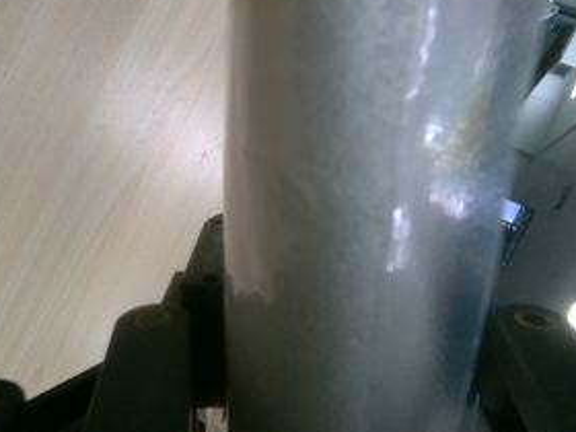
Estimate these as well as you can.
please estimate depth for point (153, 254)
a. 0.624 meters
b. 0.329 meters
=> b. 0.329 meters
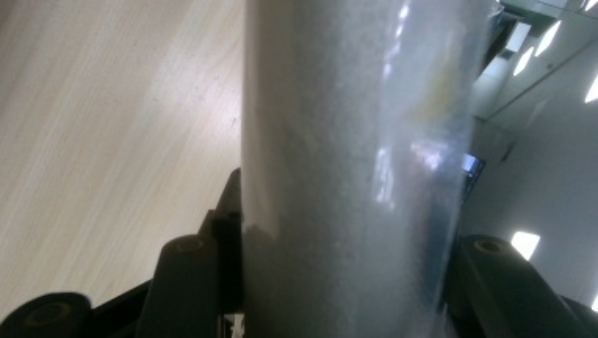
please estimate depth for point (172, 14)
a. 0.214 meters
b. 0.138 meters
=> a. 0.214 meters
